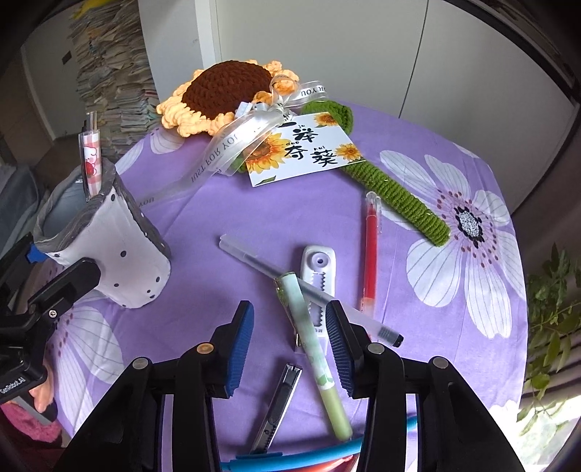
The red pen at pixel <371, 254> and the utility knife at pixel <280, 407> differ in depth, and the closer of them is the utility knife.
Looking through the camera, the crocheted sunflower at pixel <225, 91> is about 216 mm away.
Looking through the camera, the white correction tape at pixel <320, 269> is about 148 mm away.
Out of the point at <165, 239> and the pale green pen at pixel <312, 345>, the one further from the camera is the point at <165, 239>.
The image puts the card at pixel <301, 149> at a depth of 198 mm.
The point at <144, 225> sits 127 mm from the camera.
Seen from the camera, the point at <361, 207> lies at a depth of 199 mm.
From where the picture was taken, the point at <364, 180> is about 197 mm away.
